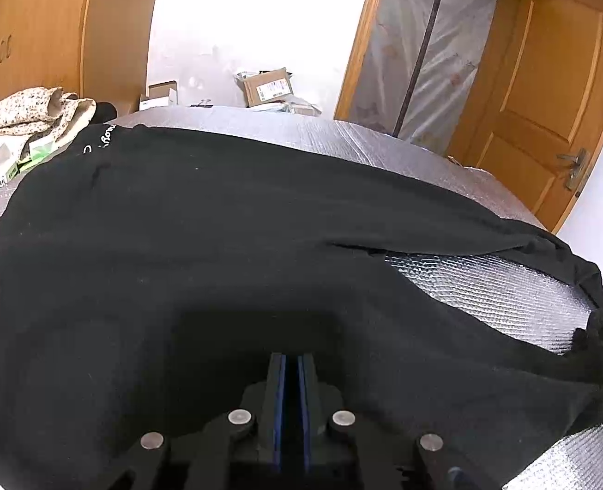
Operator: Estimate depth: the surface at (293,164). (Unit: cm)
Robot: 24 cm.
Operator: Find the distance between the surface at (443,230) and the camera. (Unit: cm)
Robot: 22 cm.
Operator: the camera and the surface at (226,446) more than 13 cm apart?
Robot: No.
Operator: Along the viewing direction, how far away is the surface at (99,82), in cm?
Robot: 71 cm.
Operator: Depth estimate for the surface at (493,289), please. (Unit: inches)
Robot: 8 in.
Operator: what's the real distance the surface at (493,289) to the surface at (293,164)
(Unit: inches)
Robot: 8 in.
